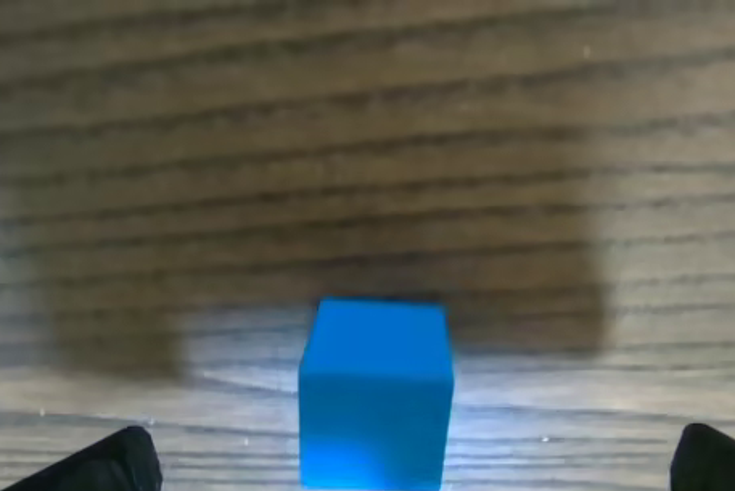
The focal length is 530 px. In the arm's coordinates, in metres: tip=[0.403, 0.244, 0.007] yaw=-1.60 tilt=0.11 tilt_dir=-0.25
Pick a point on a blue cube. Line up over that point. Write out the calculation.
Blue cube: pixel (375, 395)
Where the gripper would land: (409, 457)
Offset right in the picture: about -0.006 m
Offset up in the picture: about 0.016 m
Picture right, in the arm's axes = (cos(yaw), sin(yaw)) = (cos(-1.60), sin(-1.60)) = (-0.029, -1.000)
Picture up, in the arm's axes = (-sin(yaw), cos(yaw)) = (1.000, -0.029)
Move = offset right * picture right + offset up * picture up = -0.006 * (-0.029, -1.000) + 0.016 * (1.000, -0.029) = (0.016, 0.006) m
Goal = tip + move = (0.403, 0.244) + (0.016, 0.006) = (0.419, 0.250) m
Distance to move = sqrt(0.016^2 + 0.006^2) = 0.017 m
Lined up before moving (within 0.02 m)? 0.017 < 0.02, so yes
